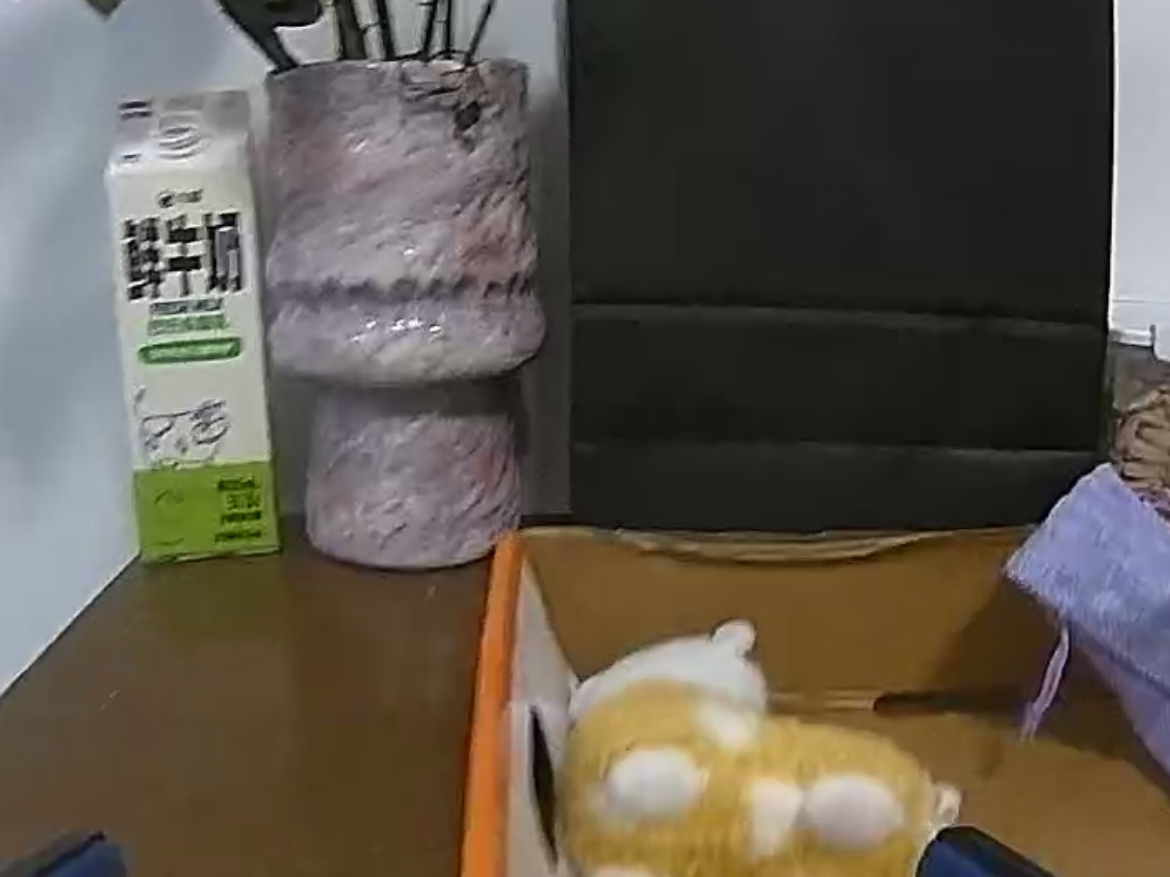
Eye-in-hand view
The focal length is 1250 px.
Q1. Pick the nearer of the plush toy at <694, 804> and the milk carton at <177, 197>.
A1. That's the plush toy.

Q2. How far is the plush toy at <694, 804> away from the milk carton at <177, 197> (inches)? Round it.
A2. Roughly 16 inches.

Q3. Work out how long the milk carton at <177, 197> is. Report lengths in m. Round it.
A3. That's around 0.23 metres.

